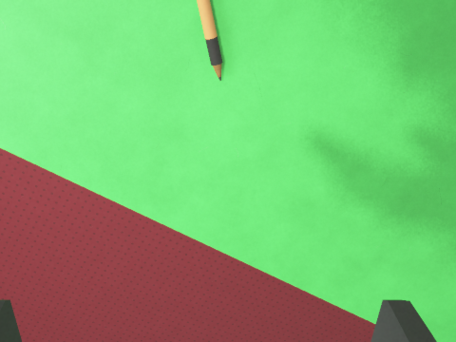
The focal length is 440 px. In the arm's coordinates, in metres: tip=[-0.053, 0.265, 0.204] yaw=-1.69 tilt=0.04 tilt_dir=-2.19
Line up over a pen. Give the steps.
Pen: at (210, 35)
Where the gripper would land: (182, 16)
Gap right in the picture: about 0.020 m
Gap up in the picture: about -0.012 m
Picture right, in the arm's axes = (cos(yaw), sin(yaw)) = (cos(-1.69), sin(-1.69)) = (-0.119, -0.993)
Picture up, in the arm's axes = (-sin(yaw), cos(yaw)) = (0.993, -0.119)
Move = gap right * picture right + gap up * picture up = 0.020 * (-0.119, -0.993) + (-0.012) * (0.993, -0.119) = (-0.014, -0.018) m
Target = tip + move = (-0.053, 0.265) + (-0.014, -0.018) = (-0.067, 0.247) m
Distance to move = sqrt((-0.014)^2 + (-0.018)^2) = 0.023 m
Lined up already (within 0.02 m)? 0.023 >= 0.02, so no
